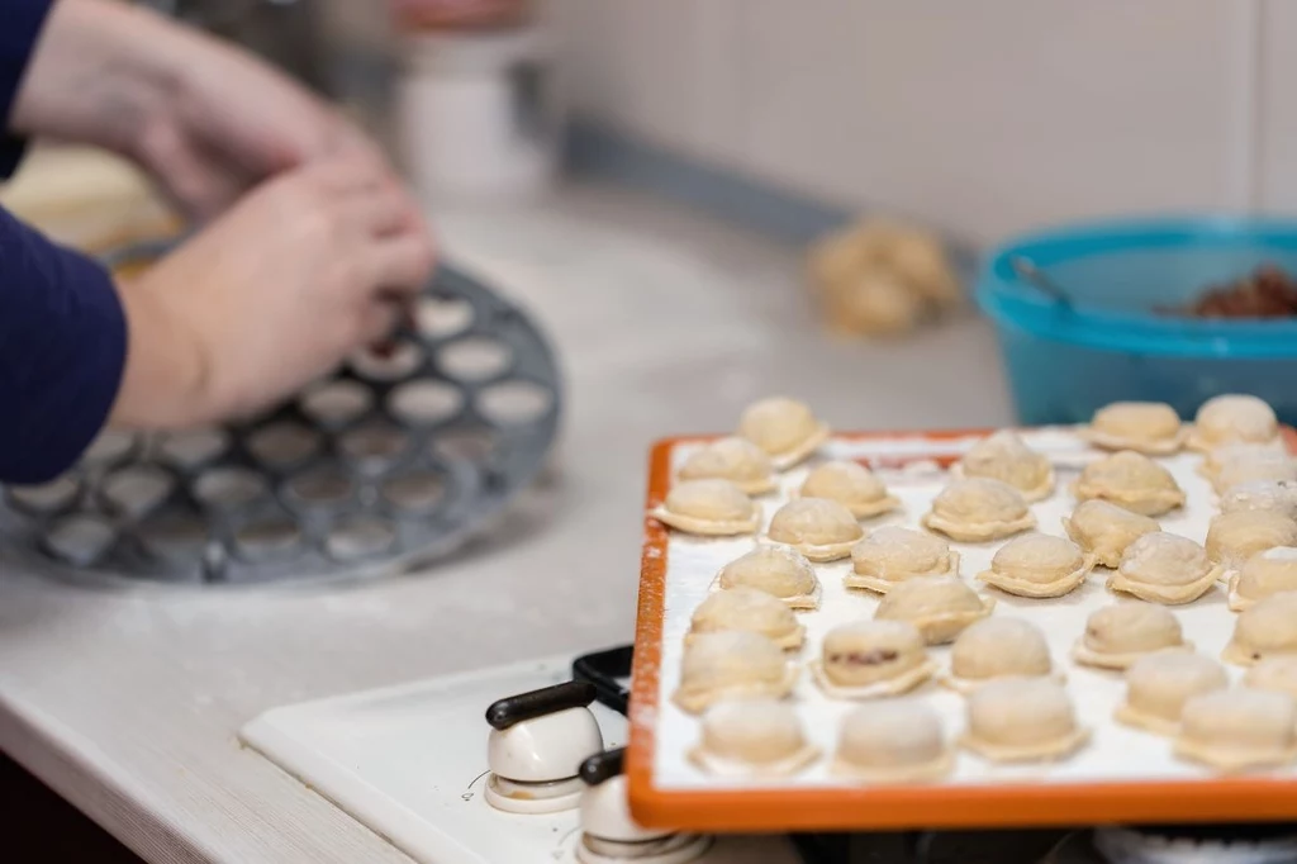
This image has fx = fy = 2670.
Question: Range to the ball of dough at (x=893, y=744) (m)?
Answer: 0.849 meters

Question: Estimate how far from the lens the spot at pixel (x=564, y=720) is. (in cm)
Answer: 96.1 centimeters

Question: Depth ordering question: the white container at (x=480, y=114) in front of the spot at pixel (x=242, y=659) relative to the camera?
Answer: no

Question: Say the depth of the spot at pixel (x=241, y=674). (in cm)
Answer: 112.5 centimeters

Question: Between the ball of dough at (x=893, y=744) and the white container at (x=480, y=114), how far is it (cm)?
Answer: 109.2 centimeters

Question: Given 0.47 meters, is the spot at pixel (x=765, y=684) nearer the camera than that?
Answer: no

